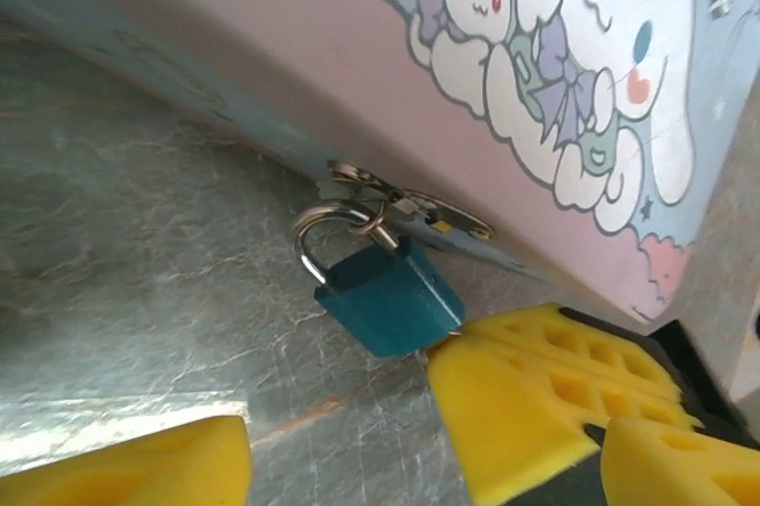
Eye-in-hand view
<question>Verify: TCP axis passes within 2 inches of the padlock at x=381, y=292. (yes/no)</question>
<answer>Yes.</answer>
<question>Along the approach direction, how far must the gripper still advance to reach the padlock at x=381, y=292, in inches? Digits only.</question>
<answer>1.0</answer>
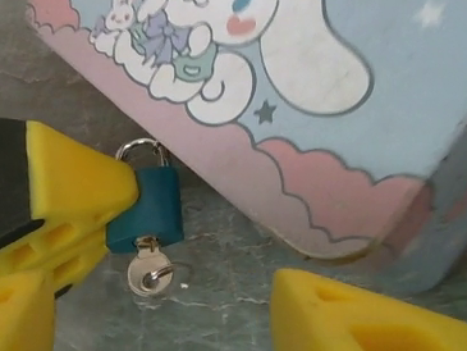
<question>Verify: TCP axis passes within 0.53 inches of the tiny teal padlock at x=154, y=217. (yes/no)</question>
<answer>No.</answer>
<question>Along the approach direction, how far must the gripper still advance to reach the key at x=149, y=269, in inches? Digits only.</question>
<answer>2.3</answer>
